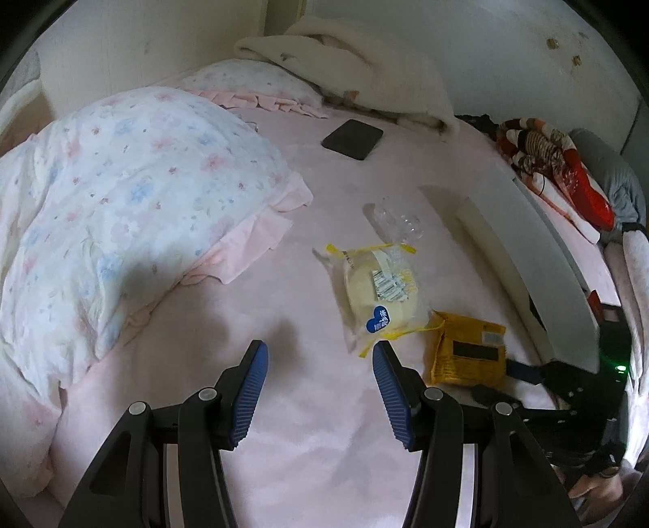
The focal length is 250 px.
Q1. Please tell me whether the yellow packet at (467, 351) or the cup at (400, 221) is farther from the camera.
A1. That would be the cup.

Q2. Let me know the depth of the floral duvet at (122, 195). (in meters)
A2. 0.172 m from the camera.

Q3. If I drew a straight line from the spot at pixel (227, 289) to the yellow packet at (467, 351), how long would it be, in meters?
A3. Close to 0.236 m.

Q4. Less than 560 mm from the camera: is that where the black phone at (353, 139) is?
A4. Yes.

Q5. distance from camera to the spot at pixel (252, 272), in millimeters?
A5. Looks like 237 mm.

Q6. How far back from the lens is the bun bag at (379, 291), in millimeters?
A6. 211 mm, roughly.

